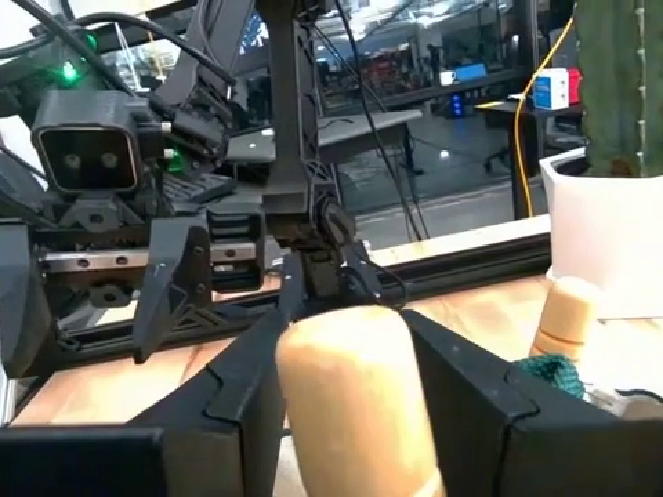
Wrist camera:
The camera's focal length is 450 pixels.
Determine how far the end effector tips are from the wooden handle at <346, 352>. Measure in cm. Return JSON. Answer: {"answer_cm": 4.1}
